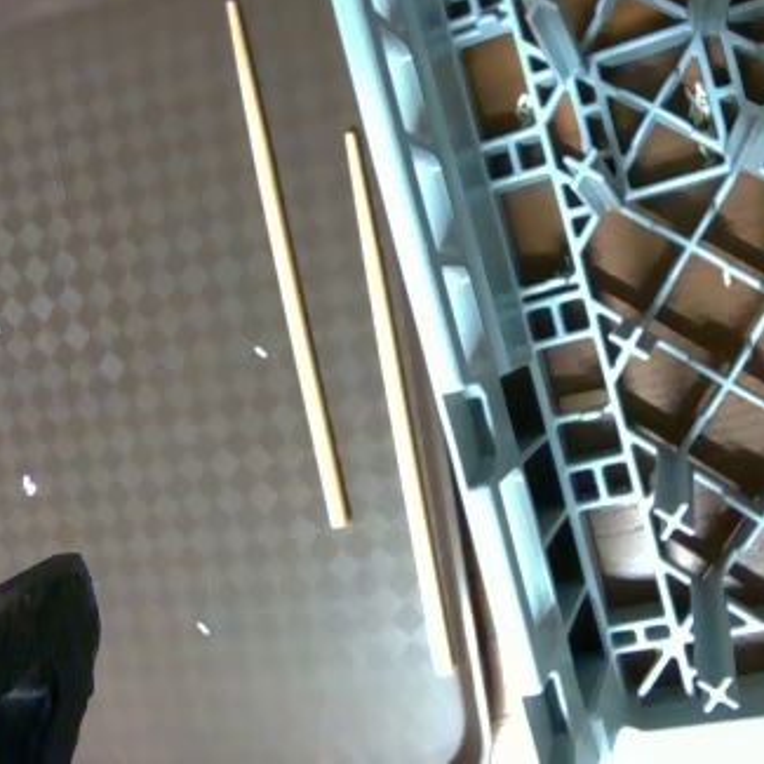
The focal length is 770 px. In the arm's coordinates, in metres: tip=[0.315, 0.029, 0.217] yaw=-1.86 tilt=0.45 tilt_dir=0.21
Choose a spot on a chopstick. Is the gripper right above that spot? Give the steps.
Chopstick: at (285, 271)
Spot straight below the gripper: (621, 408)
Error right in the image ≈ -0.149 m
Error up in the image ≈ 0.056 m
Image right, in the arm's axes = (cos(yaw), sin(yaw)) = (cos(-1.86), sin(-1.86)) = (-0.285, -0.958)
Image up, in the arm's axes = (-sin(yaw), cos(yaw)) = (0.958, -0.285)
Move = error right × image right + error up × image up = -0.149 × (-0.285, -0.958) + 0.056 × (0.958, -0.285) = (0.096, 0.127) m
Target = tip + move = (0.315, 0.029) + (0.096, 0.127) = (0.411, 0.156) m
Distance to move = √(0.096² + 0.127²) = 0.159 m
Lined up (within 0.02 m)? 0.159 ≥ 0.02, so no
